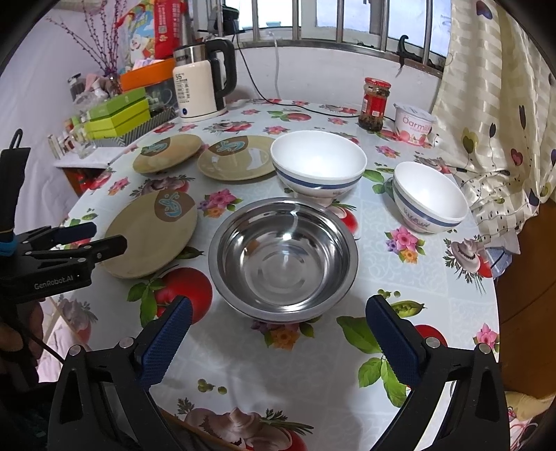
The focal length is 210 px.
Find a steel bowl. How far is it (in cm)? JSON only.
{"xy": [282, 259], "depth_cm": 21.9}
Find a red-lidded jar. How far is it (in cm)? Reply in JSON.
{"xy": [377, 90], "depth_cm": 36.5}
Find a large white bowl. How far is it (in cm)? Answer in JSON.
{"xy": [321, 165], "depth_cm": 26.5}
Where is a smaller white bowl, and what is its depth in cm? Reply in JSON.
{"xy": [431, 210], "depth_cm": 18.1}
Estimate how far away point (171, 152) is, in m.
0.378
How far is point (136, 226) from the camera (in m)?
0.253
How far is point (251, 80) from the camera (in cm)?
61.6
